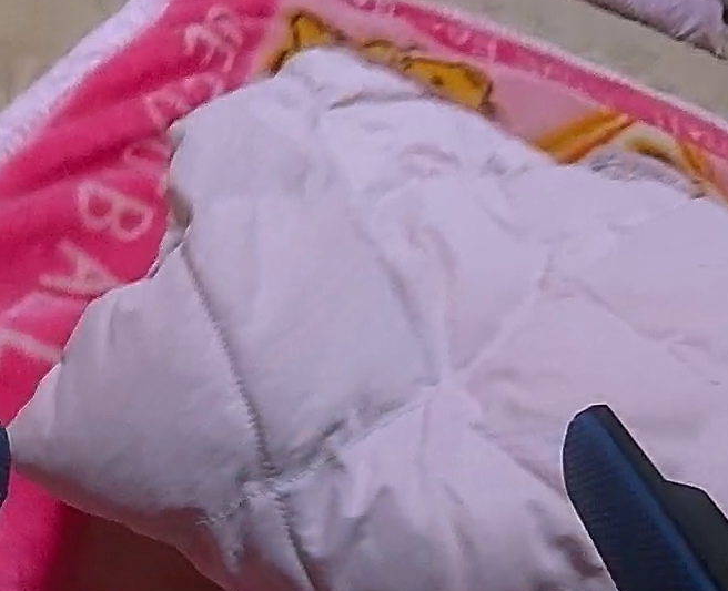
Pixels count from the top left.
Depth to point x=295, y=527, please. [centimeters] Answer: 15cm
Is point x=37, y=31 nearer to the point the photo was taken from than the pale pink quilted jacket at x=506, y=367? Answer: no
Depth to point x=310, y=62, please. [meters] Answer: 0.34m
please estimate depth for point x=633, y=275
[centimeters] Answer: 25cm
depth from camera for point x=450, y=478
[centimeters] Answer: 17cm
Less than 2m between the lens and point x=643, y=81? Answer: yes
